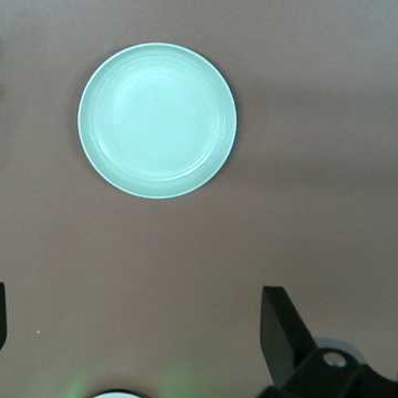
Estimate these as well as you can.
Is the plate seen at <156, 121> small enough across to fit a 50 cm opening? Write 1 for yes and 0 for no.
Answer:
1
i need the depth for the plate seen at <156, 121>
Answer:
57 cm
